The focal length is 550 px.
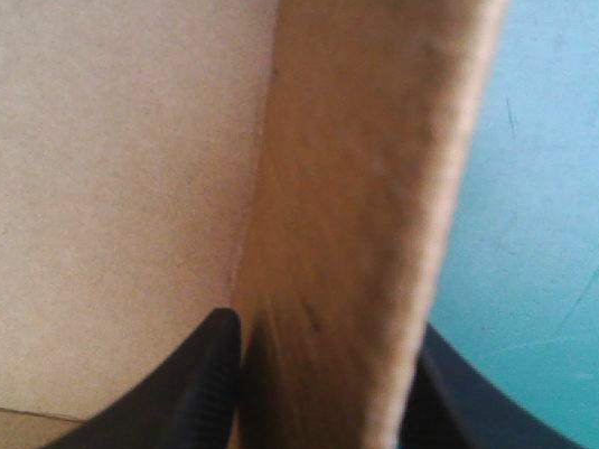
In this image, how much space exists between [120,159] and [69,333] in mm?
58

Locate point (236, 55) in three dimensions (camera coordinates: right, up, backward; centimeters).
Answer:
(-1.7, 4.5, -14.6)

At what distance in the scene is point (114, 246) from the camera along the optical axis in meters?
0.165

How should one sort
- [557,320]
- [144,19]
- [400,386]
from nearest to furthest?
[400,386] → [144,19] → [557,320]

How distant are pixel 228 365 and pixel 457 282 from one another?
3.32 inches

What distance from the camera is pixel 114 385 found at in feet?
0.590

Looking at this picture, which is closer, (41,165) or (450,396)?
(450,396)

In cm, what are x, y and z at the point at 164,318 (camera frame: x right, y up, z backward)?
(-4.1, -2.9, -17.2)

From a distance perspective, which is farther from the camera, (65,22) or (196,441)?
(65,22)

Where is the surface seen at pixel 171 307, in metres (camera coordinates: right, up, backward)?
(-0.039, -0.025, -0.171)

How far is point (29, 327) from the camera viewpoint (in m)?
0.174

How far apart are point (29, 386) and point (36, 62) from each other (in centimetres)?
10.1

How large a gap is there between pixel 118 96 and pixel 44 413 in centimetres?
10.6

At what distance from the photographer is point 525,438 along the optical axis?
7.4cm

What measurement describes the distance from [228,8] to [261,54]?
0.014m

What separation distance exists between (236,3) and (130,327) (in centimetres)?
10.1

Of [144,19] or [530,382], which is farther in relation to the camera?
[530,382]

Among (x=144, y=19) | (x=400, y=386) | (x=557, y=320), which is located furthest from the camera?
(x=557, y=320)

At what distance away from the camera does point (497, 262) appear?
0.535 ft

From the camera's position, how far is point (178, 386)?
0.087 meters

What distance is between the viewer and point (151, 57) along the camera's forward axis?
147 mm

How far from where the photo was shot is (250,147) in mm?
154

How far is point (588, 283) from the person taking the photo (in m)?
0.165
